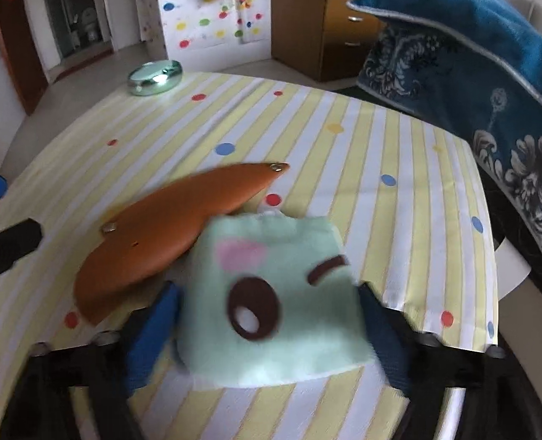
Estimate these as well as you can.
If you measured from the camera, would the mint pouch at (277, 295) or pixel (339, 23) be closer?
the mint pouch at (277, 295)
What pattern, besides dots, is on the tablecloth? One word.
Stripes
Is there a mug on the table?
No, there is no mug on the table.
i need the depth for pixel (312, 38)
1.006 meters
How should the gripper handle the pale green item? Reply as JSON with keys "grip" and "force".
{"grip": "pinch opposite sides", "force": "gentle"}
What is the distance between the camera and pixel (467, 177)?
0.182 meters
Need depth of pixel (344, 196) from the camera.
0.158 meters
